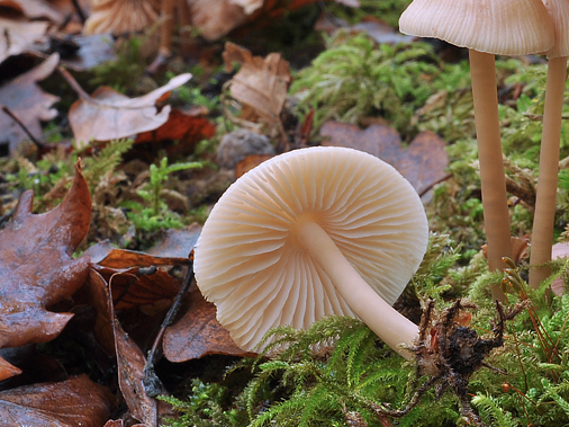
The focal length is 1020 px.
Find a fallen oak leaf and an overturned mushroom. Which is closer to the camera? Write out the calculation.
Fallen oak leaf: pixel (117, 112), depth ≈ 26.4 cm
Overturned mushroom: pixel (314, 246), depth ≈ 19.4 cm
Comparison: 19.4 < 26.4
Answer: overturned mushroom
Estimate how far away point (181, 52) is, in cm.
31.7
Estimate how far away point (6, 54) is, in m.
0.29
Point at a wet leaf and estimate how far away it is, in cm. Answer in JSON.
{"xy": [394, 151], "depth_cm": 25.3}
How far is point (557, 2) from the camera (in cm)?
18.1
